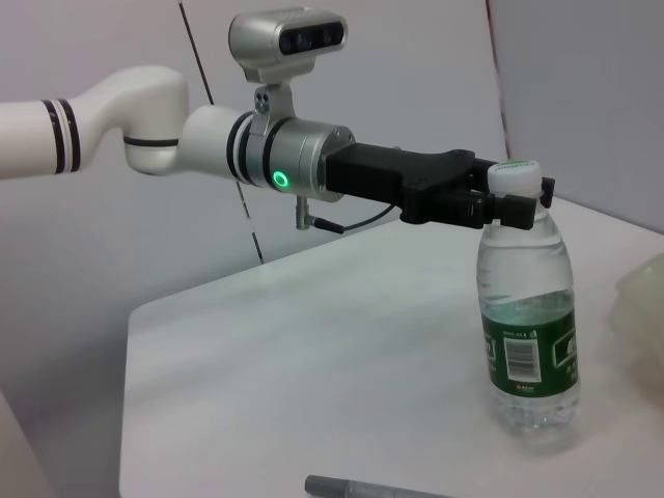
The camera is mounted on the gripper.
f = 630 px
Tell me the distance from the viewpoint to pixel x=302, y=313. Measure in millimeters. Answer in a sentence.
Pixel x=302, y=313 sits 720 mm from the camera.
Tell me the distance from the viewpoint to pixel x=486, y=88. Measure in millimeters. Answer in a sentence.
Pixel x=486, y=88 sits 915 mm from the camera.
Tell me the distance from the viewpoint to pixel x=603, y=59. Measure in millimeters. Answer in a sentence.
Pixel x=603, y=59 sits 693 mm from the camera.
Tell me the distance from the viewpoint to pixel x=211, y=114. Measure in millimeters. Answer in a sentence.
Pixel x=211, y=114 sits 494 mm from the camera.
